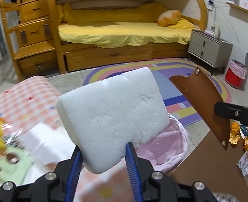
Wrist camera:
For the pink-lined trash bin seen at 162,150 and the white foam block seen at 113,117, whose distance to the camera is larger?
the pink-lined trash bin
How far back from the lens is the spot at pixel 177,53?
~167.2 cm
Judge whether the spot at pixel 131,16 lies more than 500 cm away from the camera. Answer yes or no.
no
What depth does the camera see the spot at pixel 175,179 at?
~30.3 cm
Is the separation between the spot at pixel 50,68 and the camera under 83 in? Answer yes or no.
yes
